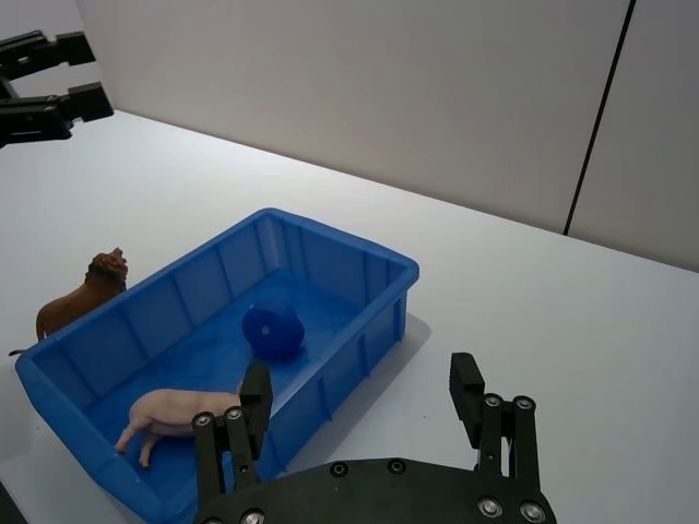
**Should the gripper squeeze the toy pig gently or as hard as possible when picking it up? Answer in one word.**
Gently

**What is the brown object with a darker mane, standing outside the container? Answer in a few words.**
A toy lion

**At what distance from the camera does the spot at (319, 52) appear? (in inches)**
22.4 in.

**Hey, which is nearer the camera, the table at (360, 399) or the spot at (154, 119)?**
The table at (360, 399).

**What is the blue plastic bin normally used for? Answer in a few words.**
Holding or storing things

